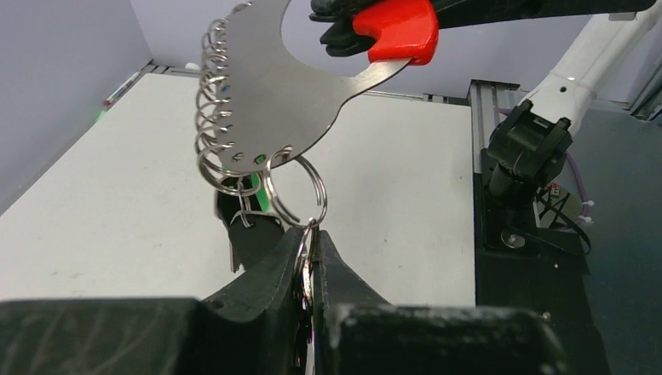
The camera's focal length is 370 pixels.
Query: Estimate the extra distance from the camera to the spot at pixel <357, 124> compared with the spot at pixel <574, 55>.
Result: 26.0 centimeters.
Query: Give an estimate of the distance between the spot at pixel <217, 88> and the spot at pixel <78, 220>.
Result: 54.1 centimeters.
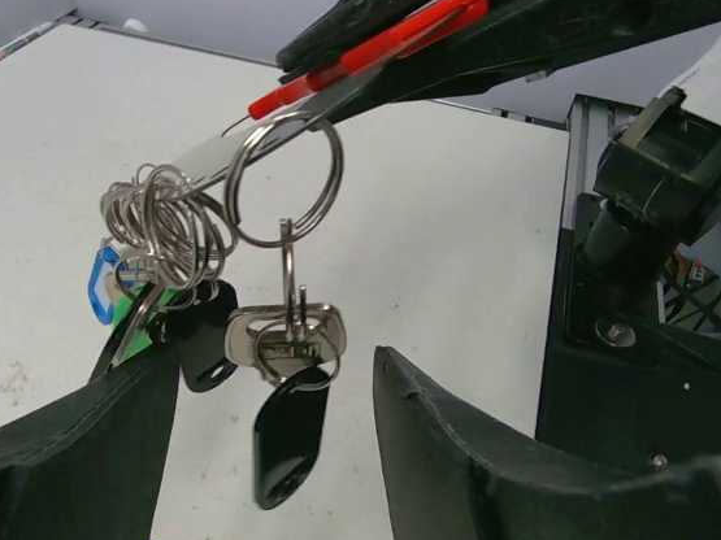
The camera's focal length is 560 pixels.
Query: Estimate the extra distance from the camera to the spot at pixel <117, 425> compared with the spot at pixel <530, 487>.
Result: 3.7 centimeters.
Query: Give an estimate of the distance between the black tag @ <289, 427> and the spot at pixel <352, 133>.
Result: 55.6 centimeters.
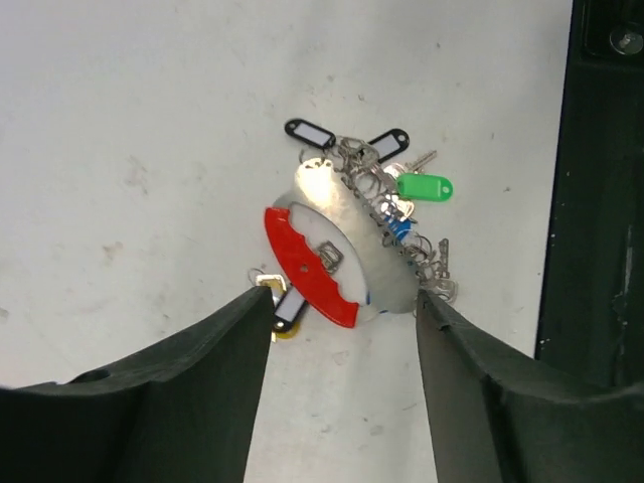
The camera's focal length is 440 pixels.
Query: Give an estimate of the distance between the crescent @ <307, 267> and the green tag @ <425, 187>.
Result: 11.7 centimeters.
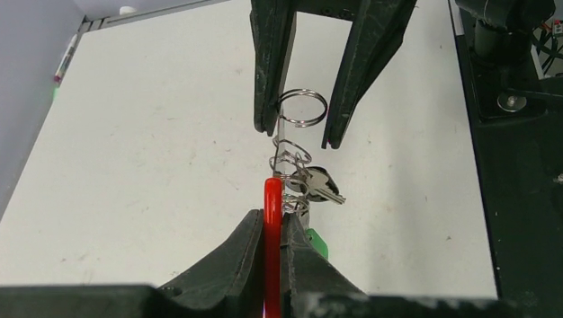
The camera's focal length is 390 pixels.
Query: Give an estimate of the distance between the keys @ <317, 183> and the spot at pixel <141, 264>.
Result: 36.0 centimeters.
